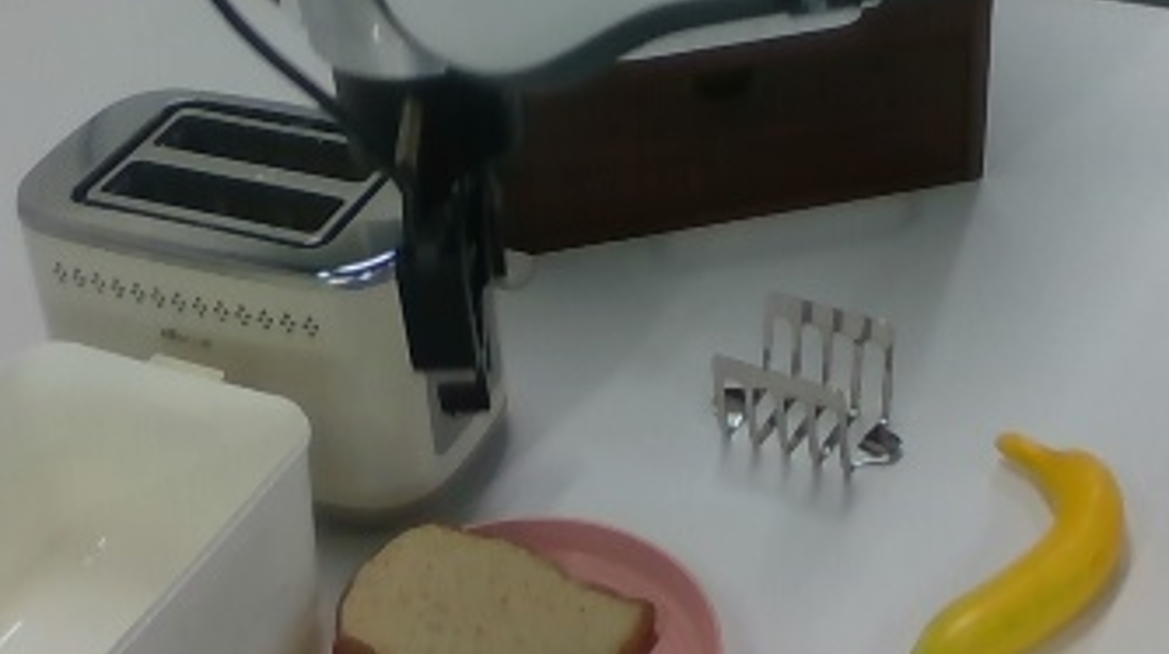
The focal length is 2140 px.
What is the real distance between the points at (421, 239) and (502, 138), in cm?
5.1
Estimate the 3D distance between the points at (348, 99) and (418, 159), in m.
0.036
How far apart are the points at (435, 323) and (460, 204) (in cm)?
4.9
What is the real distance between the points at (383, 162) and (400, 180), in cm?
1.0
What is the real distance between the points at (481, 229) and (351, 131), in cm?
6.8
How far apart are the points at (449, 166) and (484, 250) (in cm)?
4.9
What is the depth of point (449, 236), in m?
0.853
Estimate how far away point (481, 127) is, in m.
0.830
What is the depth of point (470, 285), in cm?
86.7
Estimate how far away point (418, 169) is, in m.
0.835
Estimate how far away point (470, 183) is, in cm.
87.2
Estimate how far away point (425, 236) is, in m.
0.839
